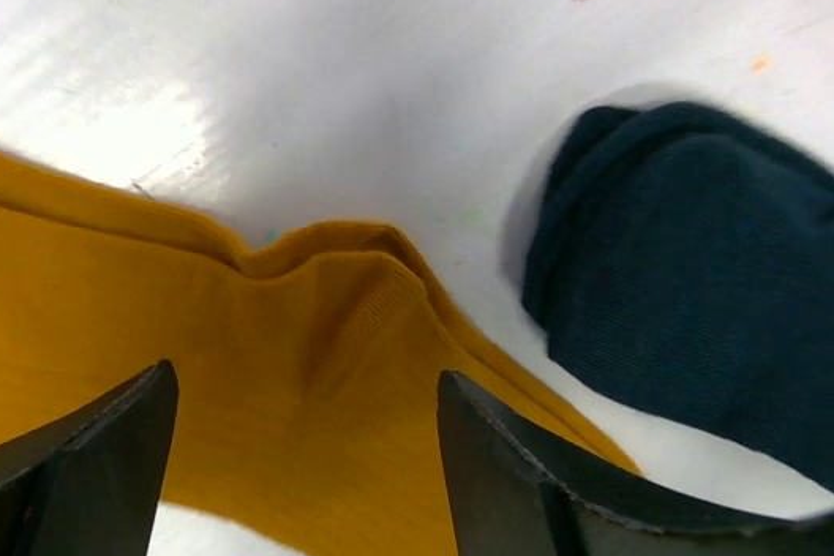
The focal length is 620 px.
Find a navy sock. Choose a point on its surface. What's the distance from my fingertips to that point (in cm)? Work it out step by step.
Where the fingertips would meet: at (304, 381), depth: about 14.9 cm
Navy sock: at (695, 288), depth: about 17.2 cm
Forward = object depth - fingertip depth = 17.2 - 14.9 = 2.3 cm
Right of the fingertips: about 10.9 cm
Down from the fingertips: about -2.3 cm
Distance = sqrt(forward^2 + right^2 + down^2) = sqrt(2.3^2 + 10.9^2 + (-2.3)^2) = 11.4 cm
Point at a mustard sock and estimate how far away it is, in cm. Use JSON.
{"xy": [142, 351], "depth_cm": 16.4}
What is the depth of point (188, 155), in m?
0.159
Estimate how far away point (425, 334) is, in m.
0.162
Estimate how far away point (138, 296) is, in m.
0.160
